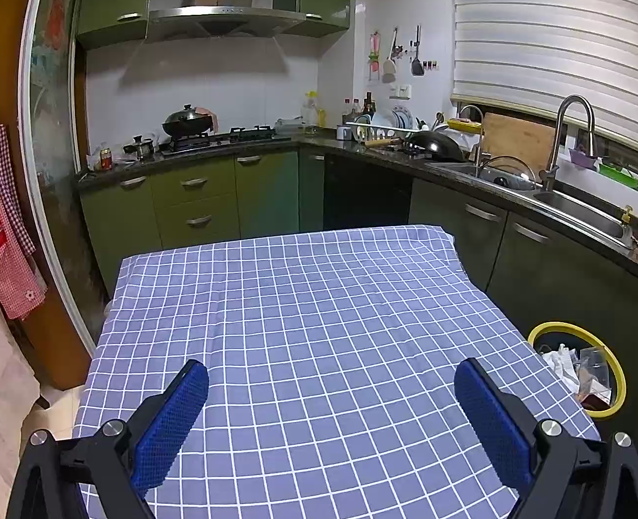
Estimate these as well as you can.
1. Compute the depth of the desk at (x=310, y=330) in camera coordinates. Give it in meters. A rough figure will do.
Approximately 0.38 meters.
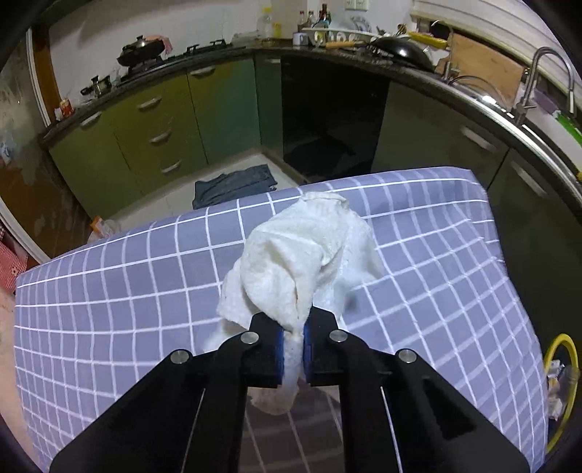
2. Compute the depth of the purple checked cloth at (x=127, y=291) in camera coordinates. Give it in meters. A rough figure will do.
Approximately 0.14 meters.
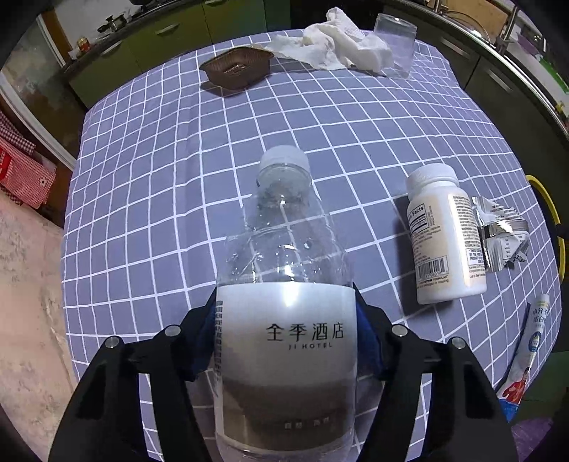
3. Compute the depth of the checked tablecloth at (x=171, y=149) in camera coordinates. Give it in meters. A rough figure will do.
Approximately 0.17 meters.
